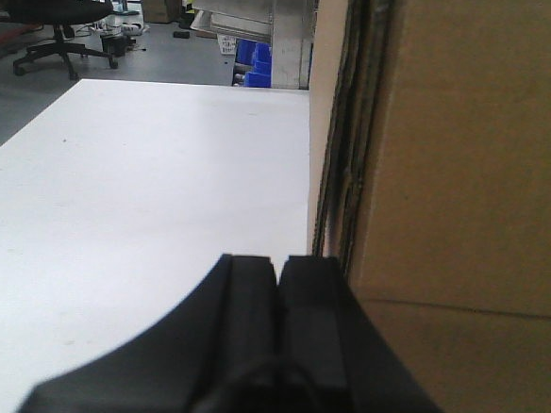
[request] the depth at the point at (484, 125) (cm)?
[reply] 11.5 cm, roughly.
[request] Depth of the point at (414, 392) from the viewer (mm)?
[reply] Its depth is about 67 mm.
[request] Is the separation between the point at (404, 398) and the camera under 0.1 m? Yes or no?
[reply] yes
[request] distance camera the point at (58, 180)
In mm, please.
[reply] About 486 mm.
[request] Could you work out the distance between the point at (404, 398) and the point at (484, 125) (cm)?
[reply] I get 7.5 cm.
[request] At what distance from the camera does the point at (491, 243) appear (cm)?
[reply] Its depth is about 13.0 cm.
